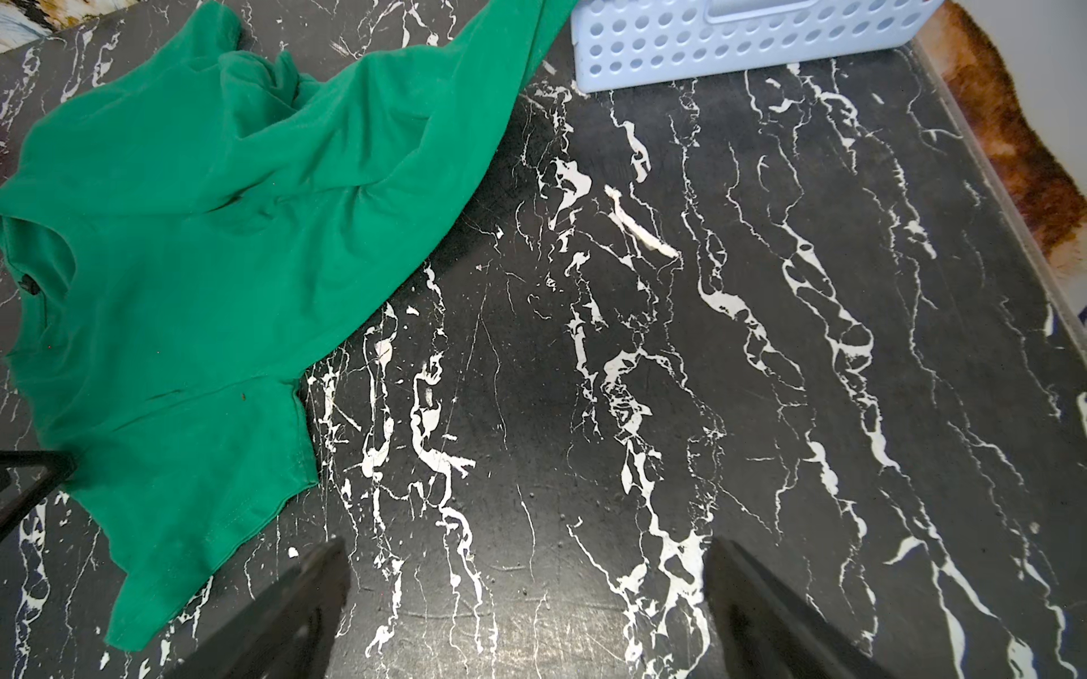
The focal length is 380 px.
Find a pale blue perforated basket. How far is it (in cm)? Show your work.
Location: (736, 41)
Edge pixels: (573, 46), (897, 46)
Span in the image = 897 − 573 = 324 px
Real span ≈ 23.4 cm
Depth = focal length × real span ÷ span in the image = 380 × 23.4 ÷ 324 = 27.4 cm
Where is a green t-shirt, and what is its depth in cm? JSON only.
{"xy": [205, 235], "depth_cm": 33.2}
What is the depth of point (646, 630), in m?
0.222
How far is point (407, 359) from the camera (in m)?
0.284
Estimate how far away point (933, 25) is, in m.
0.309
